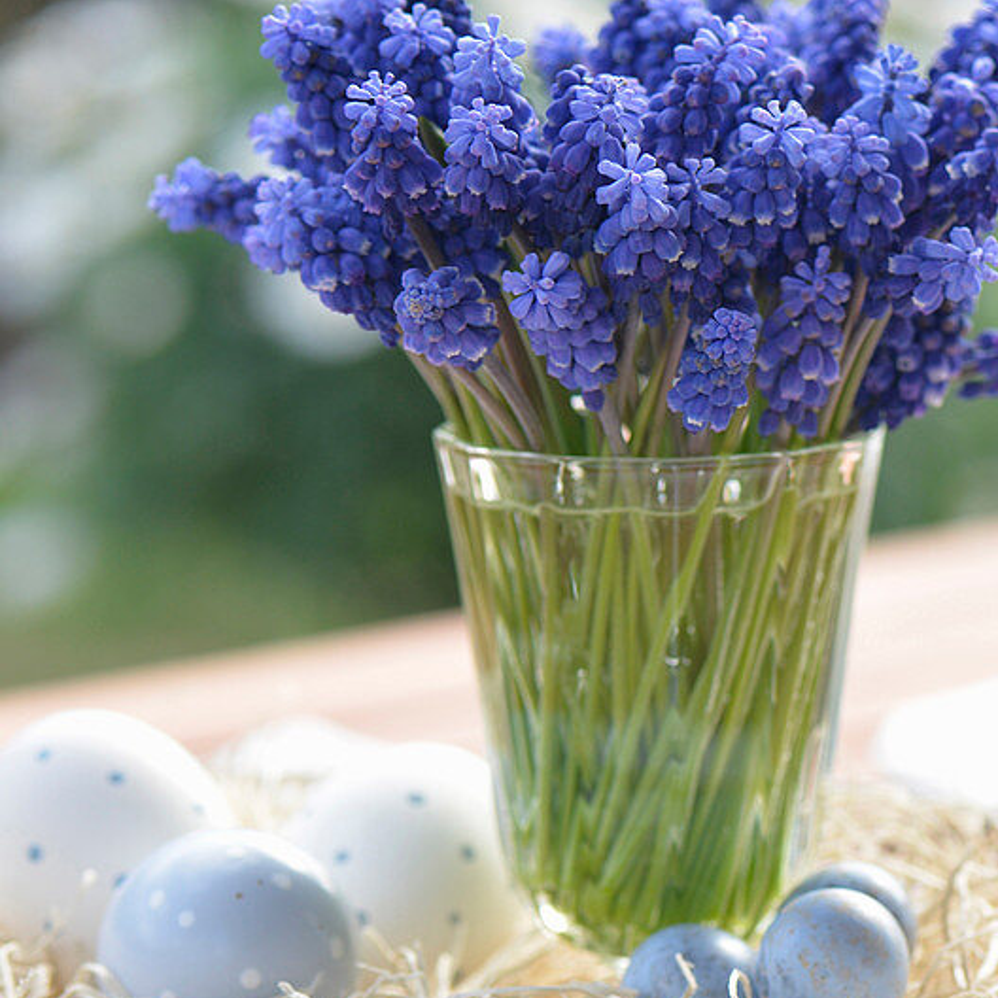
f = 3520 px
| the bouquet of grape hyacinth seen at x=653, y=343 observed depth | 0.608 meters. |
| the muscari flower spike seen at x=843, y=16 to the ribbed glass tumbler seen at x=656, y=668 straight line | 0.125 meters. |
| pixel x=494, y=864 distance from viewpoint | 0.665 meters. |
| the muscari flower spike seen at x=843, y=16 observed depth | 0.648 meters. |
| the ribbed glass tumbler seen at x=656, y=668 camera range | 0.623 meters. |
